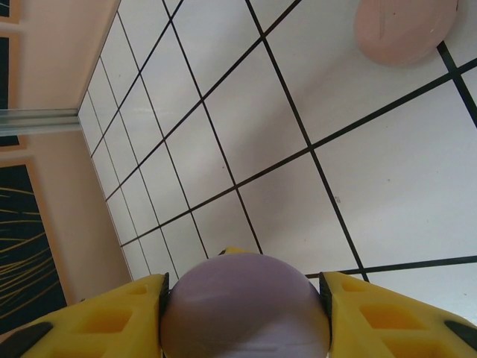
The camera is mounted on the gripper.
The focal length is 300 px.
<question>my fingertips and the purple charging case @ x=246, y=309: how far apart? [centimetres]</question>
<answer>1.6</answer>
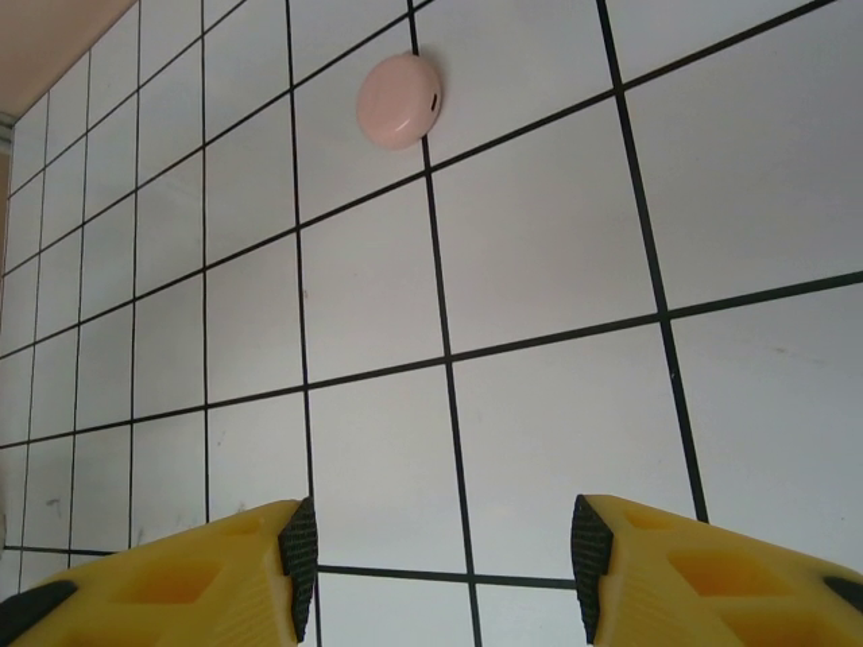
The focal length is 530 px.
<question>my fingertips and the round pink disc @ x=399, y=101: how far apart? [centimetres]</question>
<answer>23.5</answer>
